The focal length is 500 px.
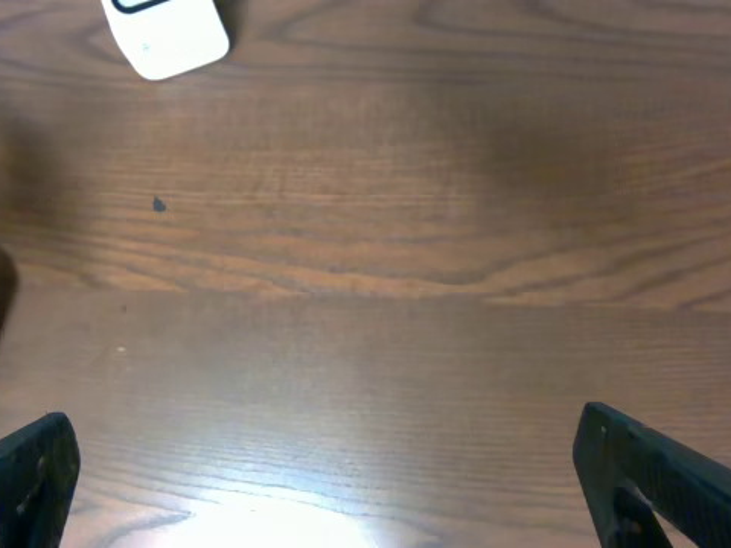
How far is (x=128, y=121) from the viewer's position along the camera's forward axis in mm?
440

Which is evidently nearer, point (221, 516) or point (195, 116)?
point (221, 516)

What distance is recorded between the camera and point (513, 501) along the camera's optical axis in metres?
0.376

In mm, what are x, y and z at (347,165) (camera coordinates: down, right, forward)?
(-93, -16, 424)

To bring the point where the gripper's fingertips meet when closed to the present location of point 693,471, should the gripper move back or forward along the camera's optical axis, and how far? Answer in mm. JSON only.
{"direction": "back", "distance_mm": 24}

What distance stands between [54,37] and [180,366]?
0.354 meters

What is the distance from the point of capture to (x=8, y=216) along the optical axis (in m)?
0.429

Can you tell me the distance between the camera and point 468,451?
0.383m

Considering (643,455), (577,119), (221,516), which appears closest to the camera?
(643,455)

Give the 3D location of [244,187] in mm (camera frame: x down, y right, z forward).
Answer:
(-75, -107, 425)

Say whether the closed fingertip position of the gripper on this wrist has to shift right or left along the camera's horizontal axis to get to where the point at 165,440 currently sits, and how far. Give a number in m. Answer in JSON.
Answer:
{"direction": "left", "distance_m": 0.155}

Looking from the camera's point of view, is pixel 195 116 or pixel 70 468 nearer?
pixel 70 468

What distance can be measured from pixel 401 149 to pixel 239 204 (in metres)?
0.146

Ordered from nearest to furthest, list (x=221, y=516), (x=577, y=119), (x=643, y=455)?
(x=643, y=455)
(x=221, y=516)
(x=577, y=119)

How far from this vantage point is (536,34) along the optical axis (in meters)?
0.436

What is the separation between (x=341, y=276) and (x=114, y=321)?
0.201 m

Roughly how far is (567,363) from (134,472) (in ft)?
1.162

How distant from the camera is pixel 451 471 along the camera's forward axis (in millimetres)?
381

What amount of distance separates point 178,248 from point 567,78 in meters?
0.360

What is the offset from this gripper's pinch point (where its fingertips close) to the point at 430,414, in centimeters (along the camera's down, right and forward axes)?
(7.4, 5.8, 29.4)

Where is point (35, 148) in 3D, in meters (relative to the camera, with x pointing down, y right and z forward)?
(-0.120, -0.314, 0.439)

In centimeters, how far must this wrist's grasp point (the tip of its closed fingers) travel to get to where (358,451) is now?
30.8

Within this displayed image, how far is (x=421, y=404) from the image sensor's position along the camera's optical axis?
0.389m

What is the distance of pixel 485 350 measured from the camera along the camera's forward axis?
0.395m

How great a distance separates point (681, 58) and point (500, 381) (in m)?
0.304

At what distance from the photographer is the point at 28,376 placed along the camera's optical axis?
0.404 meters
